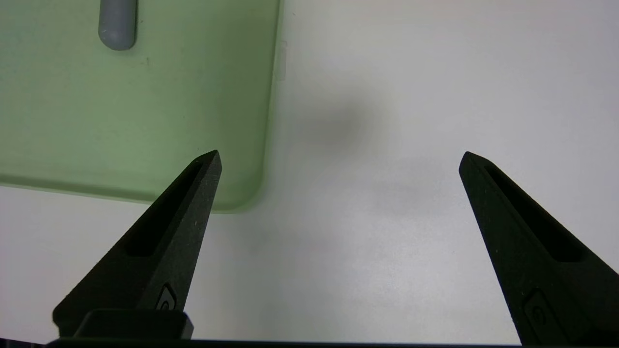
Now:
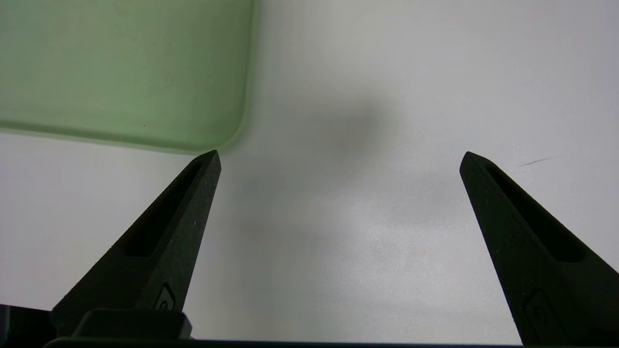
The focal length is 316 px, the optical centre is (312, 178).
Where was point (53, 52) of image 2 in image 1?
[97, 123]
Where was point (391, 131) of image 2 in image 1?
[389, 189]
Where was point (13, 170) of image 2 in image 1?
[58, 224]
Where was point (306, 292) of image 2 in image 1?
[316, 332]
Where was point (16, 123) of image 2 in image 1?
[62, 184]
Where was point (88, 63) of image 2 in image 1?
[126, 132]
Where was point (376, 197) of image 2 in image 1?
[378, 247]
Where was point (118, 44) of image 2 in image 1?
[152, 116]
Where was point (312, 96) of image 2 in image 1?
[320, 159]
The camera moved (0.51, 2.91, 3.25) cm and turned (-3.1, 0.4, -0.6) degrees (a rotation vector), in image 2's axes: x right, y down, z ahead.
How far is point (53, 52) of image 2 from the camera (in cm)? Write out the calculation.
In image 1: (97, 123)
Lens distortion: small
Corrected for the turn = (97, 123) rotated by (3.1, -0.4, 0.6) degrees = (92, 103)
Shift in y = 103 - 52 = 51 px
Pixels from centre = 103 - 178 = -75 px
Depth = (focal length * move down - pixels from centre * move ahead) / shift = (316 * 2.91 - (-75) * 3.25) / 51 = (919.56 - (-243.75)) / 51 = 1163.31 / 51 = 22.8 cm
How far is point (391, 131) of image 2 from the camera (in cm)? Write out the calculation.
In image 1: (389, 189)
Lens distortion: small
Corrected for the turn = (389, 189) rotated by (3.1, -0.4, 0.6) degrees = (387, 173)
Shift in y = 173 - 131 = 42 px
Pixels from centre = 173 - 178 = -5 px
Depth = (focal length * move down - pixels from centre * move ahead) / shift = (316 * 2.91 - (-5) * 3.25) / 42 = (919.56 - (-16.25)) / 42 = 935.81 / 42 = 22.3 cm
